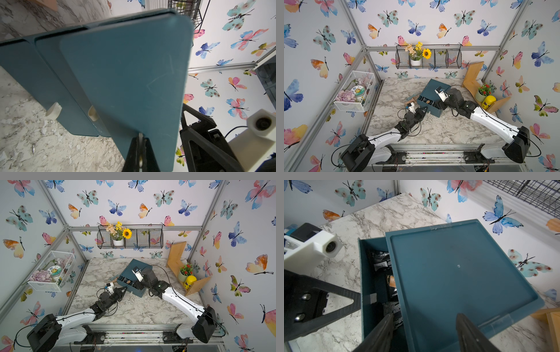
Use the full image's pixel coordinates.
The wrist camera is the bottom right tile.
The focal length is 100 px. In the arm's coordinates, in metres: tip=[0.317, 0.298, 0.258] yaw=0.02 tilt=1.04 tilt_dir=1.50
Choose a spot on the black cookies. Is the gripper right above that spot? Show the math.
Black cookies: pixel (381, 260)
Going straight down, the gripper lands at: (420, 322)
Error right in the image ≈ -0.078 m
Error up in the image ≈ 0.106 m
Image right, in the arm's axes = (cos(yaw), sin(yaw)) = (cos(0.02), sin(0.02)) = (1.000, 0.020)
Image up, in the arm's axes = (-sin(yaw), cos(yaw)) = (-0.020, 1.000)
Move = error right × image right + error up × image up = -0.078 × (1.000, 0.020) + 0.106 × (-0.020, 1.000) = (-0.080, 0.104) m
Goal = tip + move = (0.317, 0.298) + (-0.080, 0.104) = (0.237, 0.402) m
Distance to move = √((-0.080)² + 0.104²) = 0.131 m
Lined up (within 0.02 m)? 0.131 ≥ 0.02, so no
